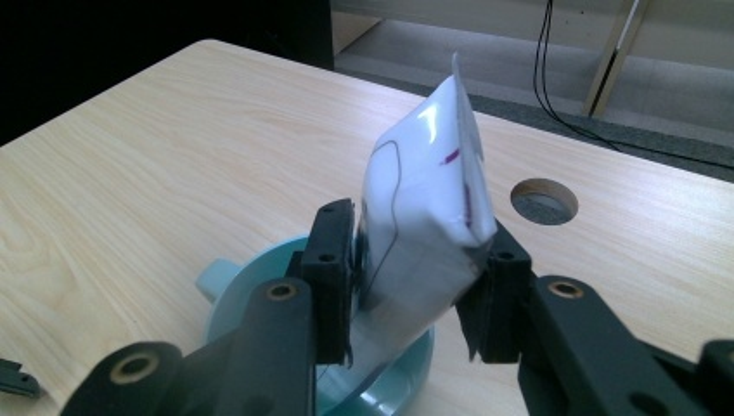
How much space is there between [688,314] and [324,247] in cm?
25.6

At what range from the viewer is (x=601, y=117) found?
4.446 ft

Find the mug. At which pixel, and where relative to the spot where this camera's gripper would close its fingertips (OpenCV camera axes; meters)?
(227,300), offset (-0.066, 0.032, 0.042)

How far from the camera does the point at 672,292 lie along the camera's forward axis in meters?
0.24

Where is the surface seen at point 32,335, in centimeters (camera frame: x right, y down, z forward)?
(-24.0, 9.2, 26.8)

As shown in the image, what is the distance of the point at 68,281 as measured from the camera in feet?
0.97

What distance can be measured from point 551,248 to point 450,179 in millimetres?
232

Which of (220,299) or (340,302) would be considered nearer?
(340,302)

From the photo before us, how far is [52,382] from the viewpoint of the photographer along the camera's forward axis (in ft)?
0.80

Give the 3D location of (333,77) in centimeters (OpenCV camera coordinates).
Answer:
(-4.1, -16.0, 46.2)

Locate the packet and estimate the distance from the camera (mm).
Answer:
[424,200], 70 mm

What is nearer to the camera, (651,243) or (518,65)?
(651,243)

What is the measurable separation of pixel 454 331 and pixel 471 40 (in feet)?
6.24

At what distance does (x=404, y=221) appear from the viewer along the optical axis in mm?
73

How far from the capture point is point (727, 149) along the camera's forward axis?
1.18 metres

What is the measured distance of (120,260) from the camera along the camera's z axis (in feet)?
1.00

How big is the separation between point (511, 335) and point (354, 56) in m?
1.99

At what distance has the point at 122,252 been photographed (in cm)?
31.1

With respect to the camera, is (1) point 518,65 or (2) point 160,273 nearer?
(2) point 160,273
